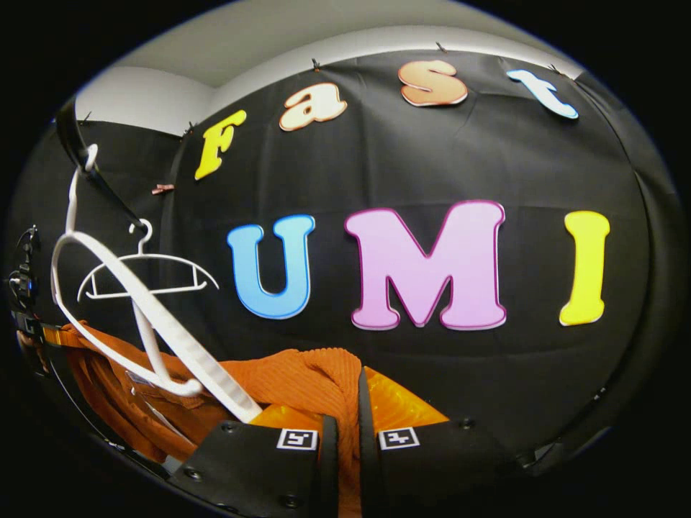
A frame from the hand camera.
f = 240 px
### What distance separates the spot at pixel column 499, row 271 from the camera?
Depth: 365 mm.

### Taking the spot at pixel column 454, row 363 as the closer one, how much farther is the spot at pixel column 298, row 190?
The spot at pixel column 298, row 190 sits 151 mm further back.

### What's the distance to the spot at pixel column 470, row 409 from the camera position?
Approximately 368 mm.

### Is the distance from the camera to the spot at pixel column 310, row 125 smaller than the distance from the camera to the spot at pixel column 403, row 234?
no

### Measure how far the spot at pixel column 298, row 190 and the spot at pixel column 310, row 125 are from each other.
234 mm

### What's the depth to the spot at pixel column 355, row 116?
494 mm from the camera.

